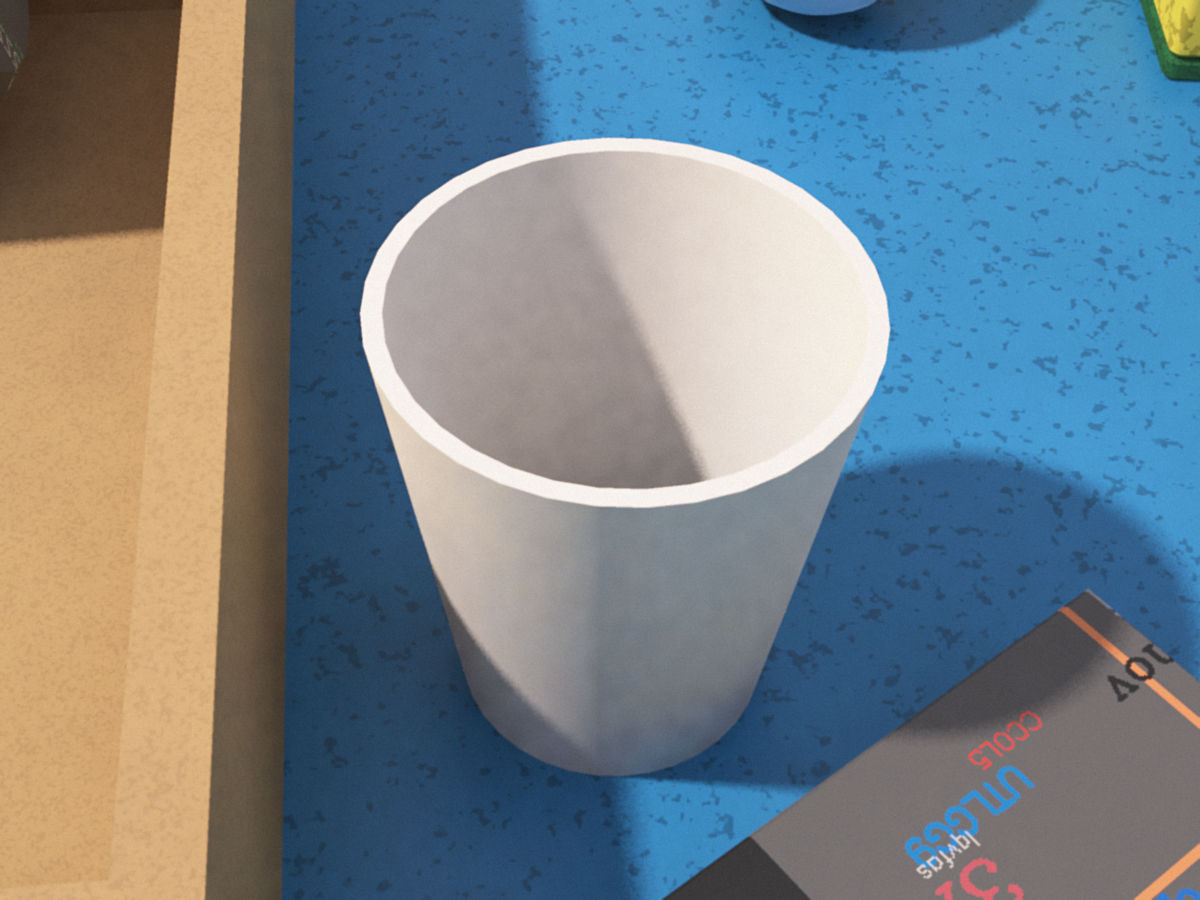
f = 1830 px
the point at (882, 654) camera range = 32.7 centimeters.
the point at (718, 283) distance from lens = 29.9 centimeters.
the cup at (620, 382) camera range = 31.7 centimeters.
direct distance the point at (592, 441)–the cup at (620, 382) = 1.4 centimeters.
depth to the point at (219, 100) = 30.9 centimeters.
